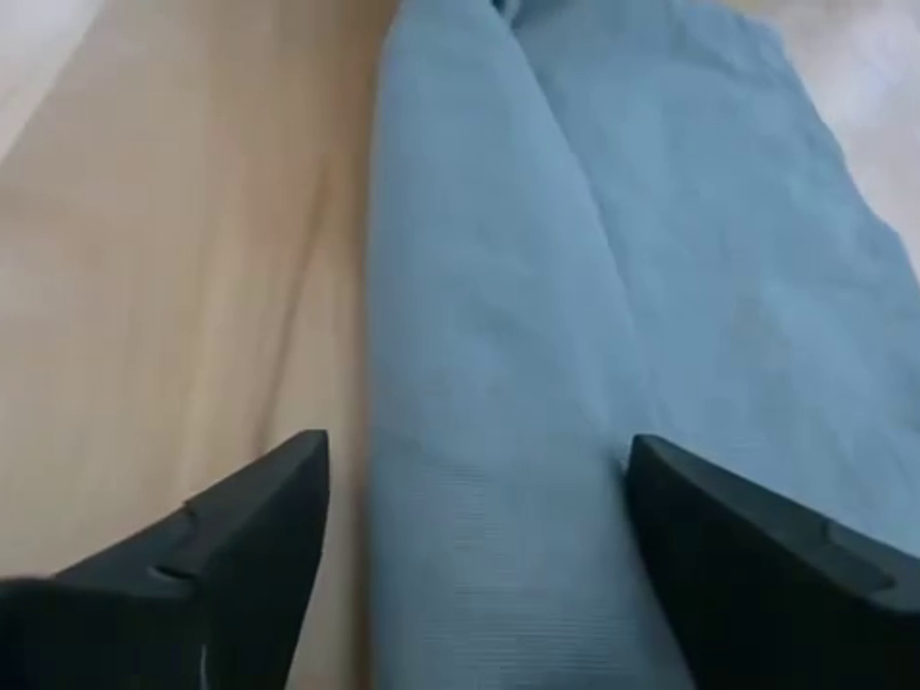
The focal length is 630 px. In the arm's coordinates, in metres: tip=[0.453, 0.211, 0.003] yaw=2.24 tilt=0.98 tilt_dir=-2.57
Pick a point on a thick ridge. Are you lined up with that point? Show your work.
Thick ridge: pixel (480, 345)
Where the gripper would land if it went straight down: (485, 453)
Gap right in the picture ≈ -0.002 m
Gap up in the picture ≈ 0.018 m
Picture right, in the arm's axes = (cos(yaw), sin(yaw)) = (cos(2.24), sin(2.24)) = (-0.620, 0.784)
Picture up, in the arm's axes = (-sin(yaw), cos(yaw)) = (-0.784, -0.620)
Move = gap right × picture right + gap up × picture up = -0.002 × (-0.620, 0.784) + 0.018 × (-0.784, -0.620) = (-0.013, -0.013) m
Target = tip + move = (0.453, 0.211) + (-0.013, -0.013) = (0.440, 0.198) m
Distance to move = √((-0.013)² + (-0.013)²) = 0.018 m
Lined up (within 0.02 m)? 0.018 < 0.02, so yes
